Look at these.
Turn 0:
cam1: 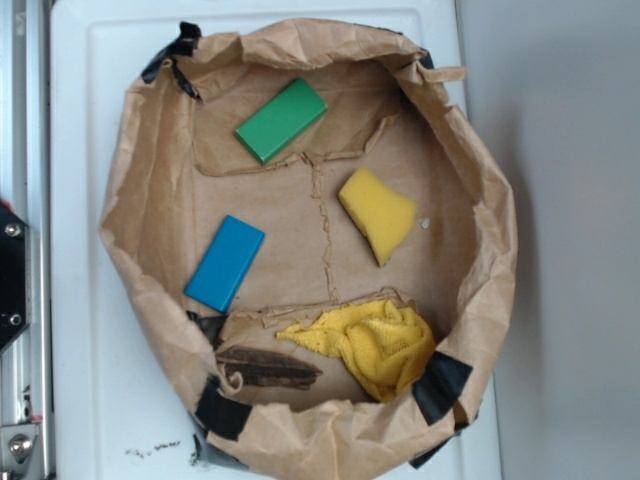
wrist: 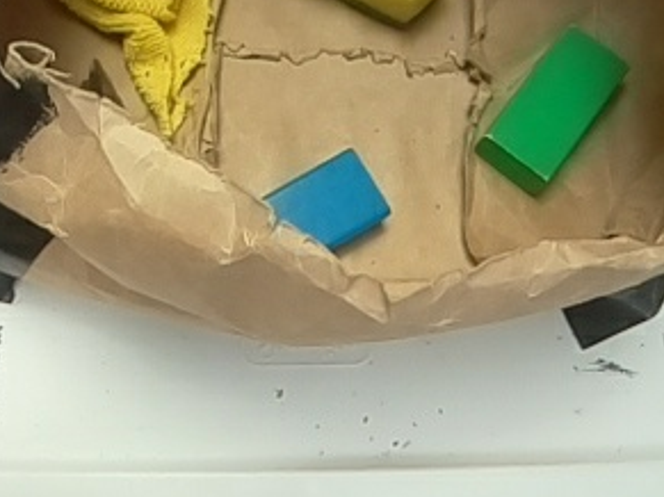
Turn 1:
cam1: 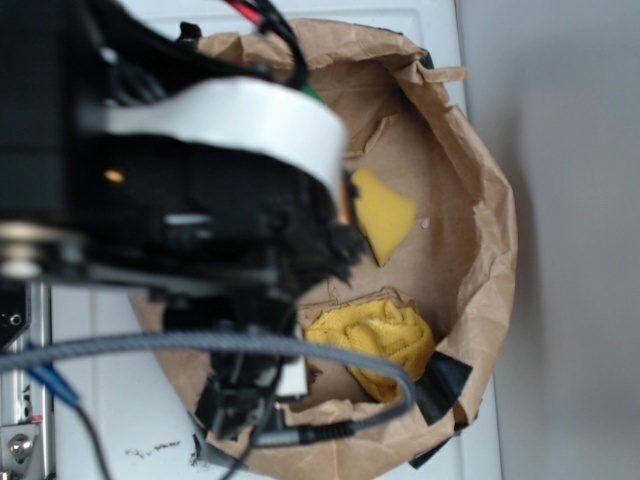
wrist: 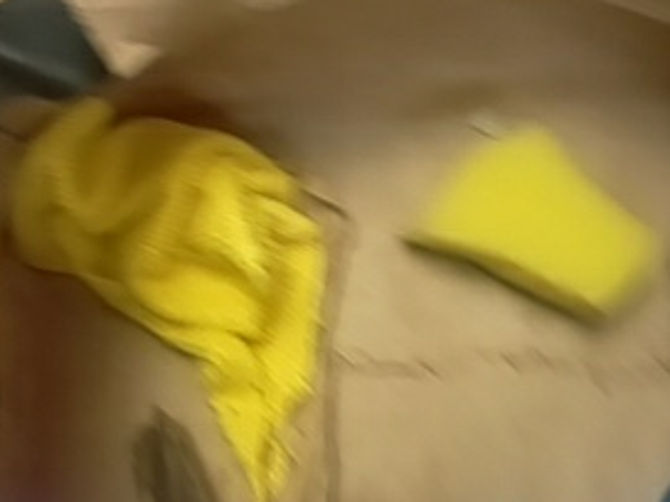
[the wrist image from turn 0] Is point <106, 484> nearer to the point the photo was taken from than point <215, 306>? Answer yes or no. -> no
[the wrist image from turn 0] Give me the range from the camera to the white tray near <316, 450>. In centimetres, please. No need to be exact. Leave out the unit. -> 28
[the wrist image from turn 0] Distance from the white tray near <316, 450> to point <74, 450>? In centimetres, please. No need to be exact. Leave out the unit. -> 9
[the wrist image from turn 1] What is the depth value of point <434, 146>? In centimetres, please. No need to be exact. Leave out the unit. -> 25
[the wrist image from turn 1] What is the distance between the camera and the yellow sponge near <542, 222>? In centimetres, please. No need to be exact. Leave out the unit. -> 22
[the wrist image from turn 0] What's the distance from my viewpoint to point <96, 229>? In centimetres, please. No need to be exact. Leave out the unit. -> 17
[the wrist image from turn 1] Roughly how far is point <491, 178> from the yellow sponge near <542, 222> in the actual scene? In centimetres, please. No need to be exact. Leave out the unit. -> 2
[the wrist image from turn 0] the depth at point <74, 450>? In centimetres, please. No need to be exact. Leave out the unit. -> 27
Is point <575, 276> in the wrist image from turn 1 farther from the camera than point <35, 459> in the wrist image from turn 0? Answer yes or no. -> no
